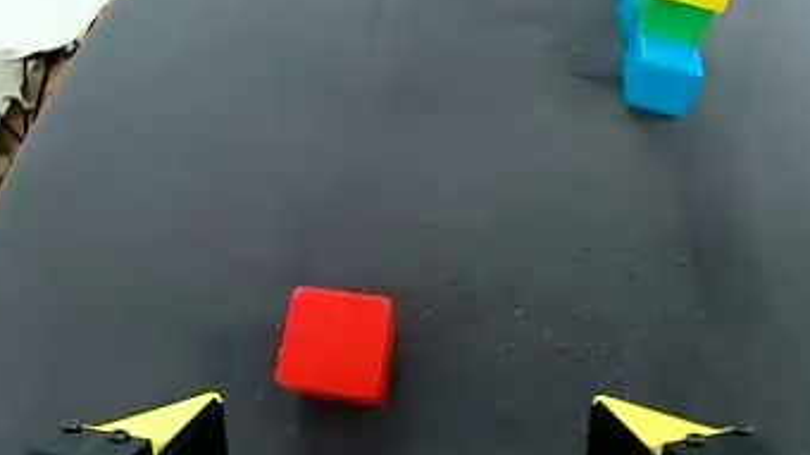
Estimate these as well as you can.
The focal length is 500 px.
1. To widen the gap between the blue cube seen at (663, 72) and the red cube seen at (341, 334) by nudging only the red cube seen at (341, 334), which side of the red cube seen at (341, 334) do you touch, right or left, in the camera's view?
right
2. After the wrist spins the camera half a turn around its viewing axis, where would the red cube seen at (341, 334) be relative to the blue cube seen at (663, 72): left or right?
right
